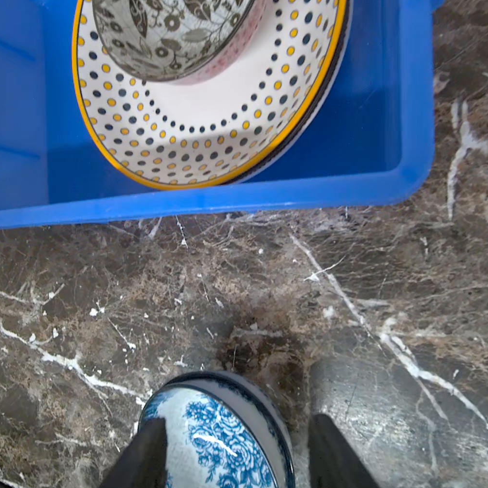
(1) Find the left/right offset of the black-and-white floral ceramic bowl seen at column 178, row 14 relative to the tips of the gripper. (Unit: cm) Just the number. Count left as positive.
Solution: +4.0
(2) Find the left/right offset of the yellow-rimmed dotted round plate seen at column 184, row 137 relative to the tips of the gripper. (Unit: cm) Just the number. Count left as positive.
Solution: +3.8
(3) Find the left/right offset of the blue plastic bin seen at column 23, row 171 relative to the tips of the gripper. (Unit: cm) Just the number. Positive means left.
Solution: +21.3
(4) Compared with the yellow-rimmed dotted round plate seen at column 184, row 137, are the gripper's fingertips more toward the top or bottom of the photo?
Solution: bottom
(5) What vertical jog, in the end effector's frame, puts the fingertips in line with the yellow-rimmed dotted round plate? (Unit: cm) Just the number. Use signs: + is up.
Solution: +4.7
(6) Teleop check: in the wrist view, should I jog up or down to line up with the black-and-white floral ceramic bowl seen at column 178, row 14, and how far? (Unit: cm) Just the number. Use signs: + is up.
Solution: +12.3
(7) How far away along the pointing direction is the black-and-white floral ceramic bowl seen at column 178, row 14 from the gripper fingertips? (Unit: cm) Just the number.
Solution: 21.7
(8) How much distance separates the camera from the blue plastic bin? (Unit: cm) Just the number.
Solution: 32.6
